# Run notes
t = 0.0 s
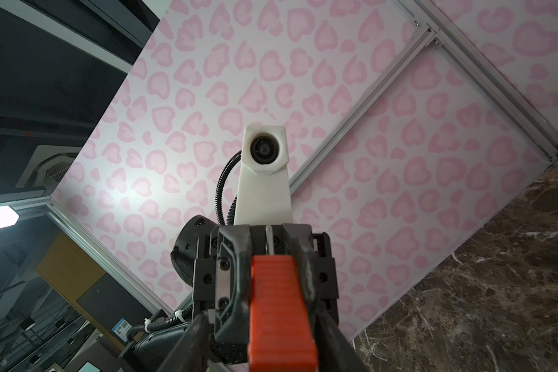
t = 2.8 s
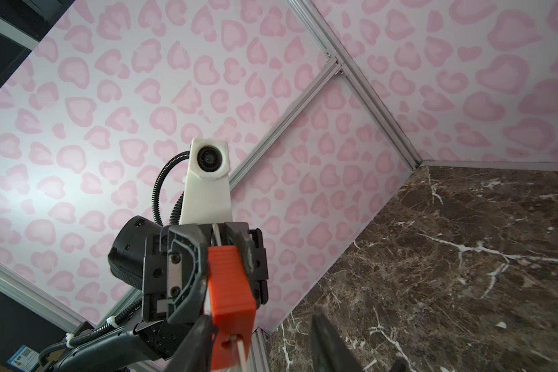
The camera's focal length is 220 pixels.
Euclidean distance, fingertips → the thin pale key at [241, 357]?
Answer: About 1.7 cm straight-line.
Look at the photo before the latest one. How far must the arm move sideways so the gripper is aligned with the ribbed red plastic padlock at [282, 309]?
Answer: Best guess: 0.9 cm to the right.
